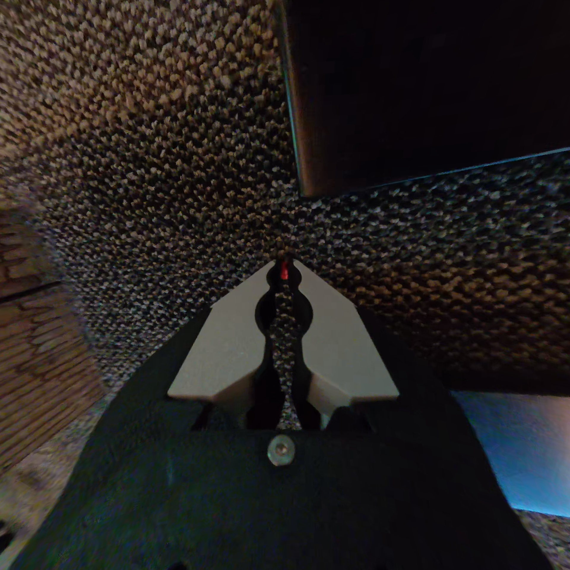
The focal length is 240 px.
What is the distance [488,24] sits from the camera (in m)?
0.082

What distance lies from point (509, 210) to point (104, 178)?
0.246 m

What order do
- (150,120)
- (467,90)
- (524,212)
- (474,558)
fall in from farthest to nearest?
(150,120) > (524,212) > (467,90) > (474,558)

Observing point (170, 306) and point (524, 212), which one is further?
point (170, 306)

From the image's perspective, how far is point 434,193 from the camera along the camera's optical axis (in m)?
0.124

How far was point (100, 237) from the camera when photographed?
0.604ft

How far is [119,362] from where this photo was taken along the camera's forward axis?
0.749ft

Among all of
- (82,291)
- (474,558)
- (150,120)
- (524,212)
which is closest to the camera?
(474,558)

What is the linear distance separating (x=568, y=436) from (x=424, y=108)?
0.586ft

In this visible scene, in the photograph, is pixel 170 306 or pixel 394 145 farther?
pixel 170 306

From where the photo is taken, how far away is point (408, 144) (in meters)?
0.098

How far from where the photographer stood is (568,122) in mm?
83

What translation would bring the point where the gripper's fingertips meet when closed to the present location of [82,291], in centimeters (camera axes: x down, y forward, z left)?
(2.1, 5.8, 17.9)

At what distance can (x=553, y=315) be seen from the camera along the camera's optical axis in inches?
4.96

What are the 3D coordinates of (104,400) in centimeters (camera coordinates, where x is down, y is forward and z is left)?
(12.3, 25.3, 19.1)

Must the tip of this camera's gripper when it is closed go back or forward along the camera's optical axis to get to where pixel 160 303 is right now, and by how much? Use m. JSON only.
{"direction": "forward", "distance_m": 0.040}

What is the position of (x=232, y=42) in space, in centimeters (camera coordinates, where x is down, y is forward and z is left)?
(-12.8, 12.6, 2.8)

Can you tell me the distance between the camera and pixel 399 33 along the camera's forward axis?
0.293 feet

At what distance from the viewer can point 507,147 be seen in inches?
3.51

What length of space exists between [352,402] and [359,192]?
4.35 inches

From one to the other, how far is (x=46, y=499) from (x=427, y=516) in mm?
611

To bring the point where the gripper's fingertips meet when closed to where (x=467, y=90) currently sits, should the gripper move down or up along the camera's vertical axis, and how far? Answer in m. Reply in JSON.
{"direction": "up", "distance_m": 0.057}

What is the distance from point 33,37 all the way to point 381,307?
277mm

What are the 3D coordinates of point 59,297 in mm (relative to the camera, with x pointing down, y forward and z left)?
(11, 212, 200)

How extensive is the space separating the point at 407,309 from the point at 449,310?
0.072 feet

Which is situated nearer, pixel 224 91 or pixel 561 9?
pixel 561 9

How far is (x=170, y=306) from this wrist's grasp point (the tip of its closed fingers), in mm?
105
